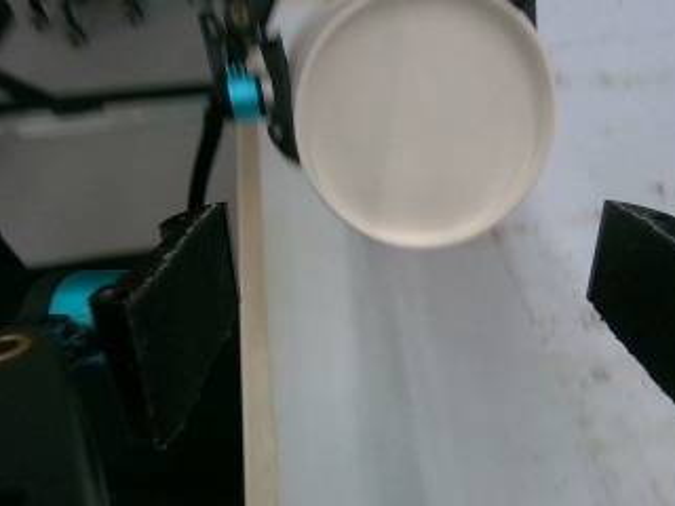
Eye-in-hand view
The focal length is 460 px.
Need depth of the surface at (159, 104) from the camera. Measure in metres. 1.480 m
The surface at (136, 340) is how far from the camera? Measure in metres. 0.070 m
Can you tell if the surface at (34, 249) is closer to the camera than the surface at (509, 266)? no
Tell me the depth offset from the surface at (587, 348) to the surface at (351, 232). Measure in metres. 0.060 m
